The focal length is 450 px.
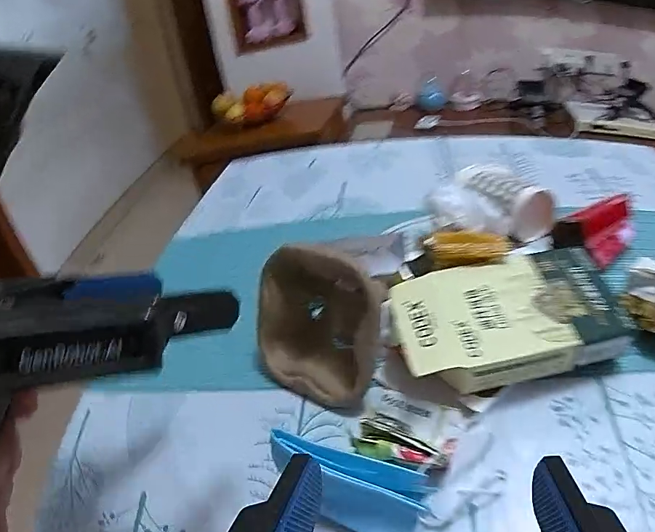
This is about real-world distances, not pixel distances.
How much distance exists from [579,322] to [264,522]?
0.25 metres

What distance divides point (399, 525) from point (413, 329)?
126 mm

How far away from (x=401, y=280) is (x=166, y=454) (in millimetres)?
229

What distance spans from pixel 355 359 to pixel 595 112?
1532mm

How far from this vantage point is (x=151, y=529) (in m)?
0.26

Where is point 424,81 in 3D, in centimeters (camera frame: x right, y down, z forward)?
(35.5, -77.1, 171.2)

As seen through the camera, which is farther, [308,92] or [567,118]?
[308,92]

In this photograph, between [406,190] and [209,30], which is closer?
[406,190]

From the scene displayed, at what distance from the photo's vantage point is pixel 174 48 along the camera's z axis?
9.201ft

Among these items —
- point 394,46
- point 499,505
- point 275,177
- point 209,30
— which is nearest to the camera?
point 499,505

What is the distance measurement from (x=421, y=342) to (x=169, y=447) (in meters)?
0.21

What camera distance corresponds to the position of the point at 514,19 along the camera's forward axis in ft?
4.79

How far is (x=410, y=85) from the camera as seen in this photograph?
1.74 metres

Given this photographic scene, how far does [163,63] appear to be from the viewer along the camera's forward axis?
2808 millimetres

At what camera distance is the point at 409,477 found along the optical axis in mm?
213

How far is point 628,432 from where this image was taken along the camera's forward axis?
0.23 metres

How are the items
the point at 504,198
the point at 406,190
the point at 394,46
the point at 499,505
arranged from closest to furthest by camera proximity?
the point at 499,505, the point at 504,198, the point at 406,190, the point at 394,46

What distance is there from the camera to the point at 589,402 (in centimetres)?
25.3

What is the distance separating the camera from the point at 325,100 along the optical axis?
5.339 ft

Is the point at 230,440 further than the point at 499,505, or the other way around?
the point at 230,440

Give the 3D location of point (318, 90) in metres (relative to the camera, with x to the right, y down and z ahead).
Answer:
(-0.066, -0.714, 1.729)

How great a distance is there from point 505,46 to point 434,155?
4.272 feet

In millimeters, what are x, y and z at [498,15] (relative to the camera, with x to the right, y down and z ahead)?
(586, -1014, 1468)
